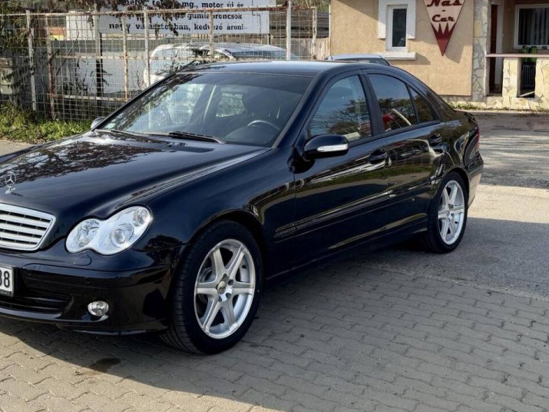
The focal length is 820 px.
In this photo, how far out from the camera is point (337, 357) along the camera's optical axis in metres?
4.62

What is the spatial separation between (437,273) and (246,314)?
217 cm

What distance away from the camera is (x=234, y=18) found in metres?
19.5

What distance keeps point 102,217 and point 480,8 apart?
1701cm

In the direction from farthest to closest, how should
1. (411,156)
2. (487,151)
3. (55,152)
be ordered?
(487,151) → (411,156) → (55,152)

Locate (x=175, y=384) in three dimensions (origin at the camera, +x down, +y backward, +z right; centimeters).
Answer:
(90, -420, -50)

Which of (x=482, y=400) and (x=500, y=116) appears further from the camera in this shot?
(x=500, y=116)

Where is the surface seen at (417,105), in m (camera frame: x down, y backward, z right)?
(-0.81, -6.58, 1.15)

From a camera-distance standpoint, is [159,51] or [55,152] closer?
[55,152]

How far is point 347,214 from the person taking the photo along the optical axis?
17.9ft

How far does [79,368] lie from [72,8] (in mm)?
13981

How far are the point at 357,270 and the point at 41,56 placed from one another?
992 centimetres

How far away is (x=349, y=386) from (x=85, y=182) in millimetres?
1776

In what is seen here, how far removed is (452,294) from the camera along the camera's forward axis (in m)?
5.81

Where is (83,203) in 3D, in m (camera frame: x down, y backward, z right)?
(-0.01, -4.23, -1.00)

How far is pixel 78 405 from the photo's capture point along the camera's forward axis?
3915 mm

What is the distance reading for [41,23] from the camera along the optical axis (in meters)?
14.3

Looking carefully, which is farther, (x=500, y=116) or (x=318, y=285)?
(x=500, y=116)

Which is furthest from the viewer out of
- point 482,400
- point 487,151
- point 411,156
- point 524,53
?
point 524,53

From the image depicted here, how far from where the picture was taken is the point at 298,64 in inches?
230

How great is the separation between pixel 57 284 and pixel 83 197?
19.2 inches

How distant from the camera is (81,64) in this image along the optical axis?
45.5 feet

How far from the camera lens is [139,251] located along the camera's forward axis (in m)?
4.09
